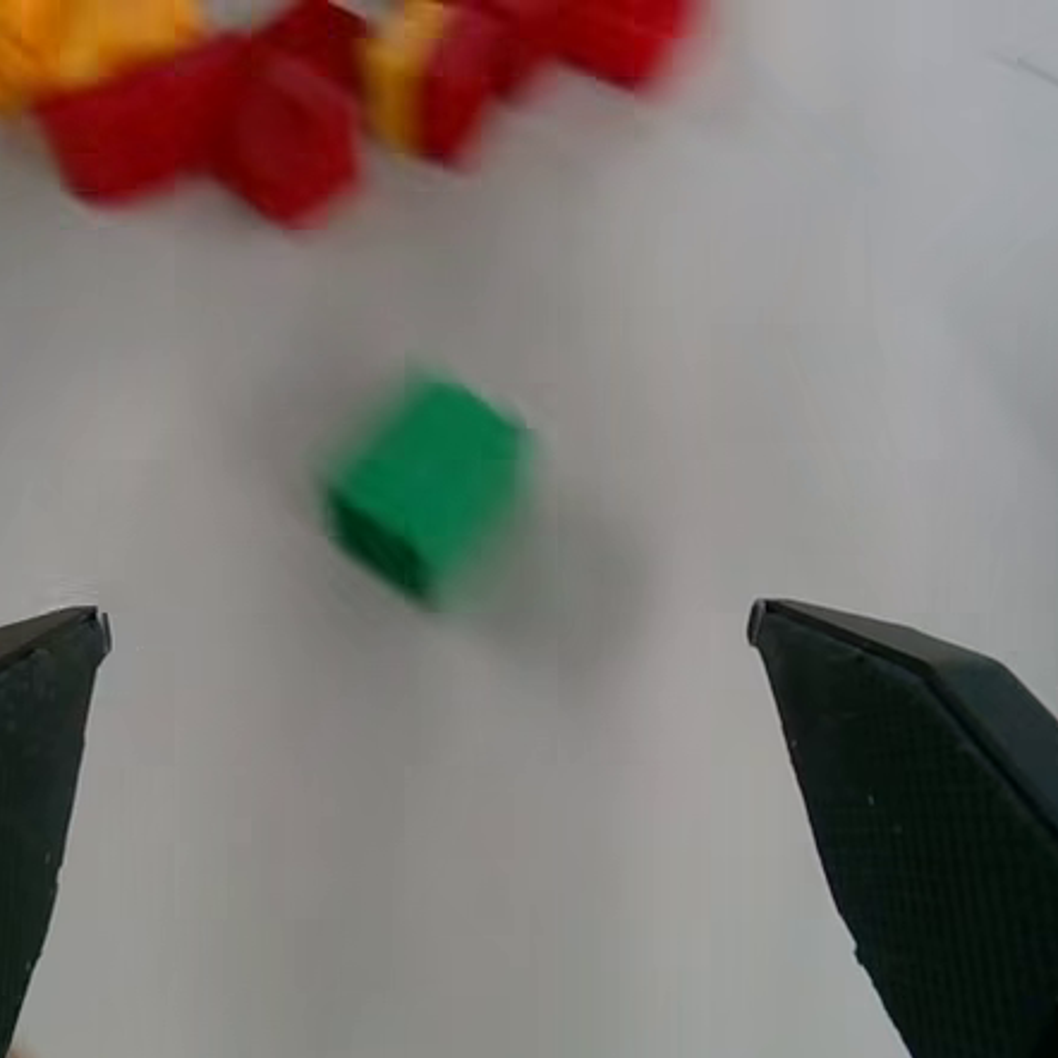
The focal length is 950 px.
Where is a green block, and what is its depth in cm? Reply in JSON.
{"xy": [429, 487], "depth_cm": 19.7}
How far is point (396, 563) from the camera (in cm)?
20.6
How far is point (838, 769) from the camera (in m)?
0.086
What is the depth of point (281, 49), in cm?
27.5
